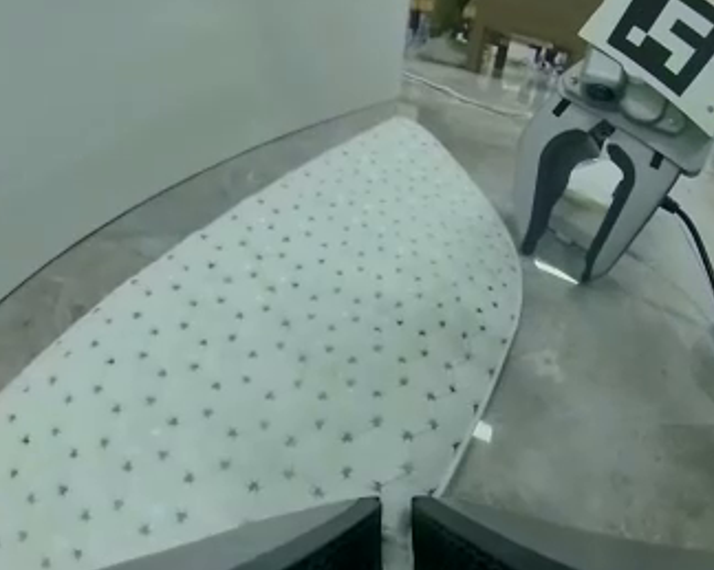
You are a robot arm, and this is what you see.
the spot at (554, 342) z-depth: 18 centimetres.
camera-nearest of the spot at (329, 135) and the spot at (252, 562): The spot at (252, 562).
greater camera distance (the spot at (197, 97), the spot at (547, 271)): The spot at (197, 97).
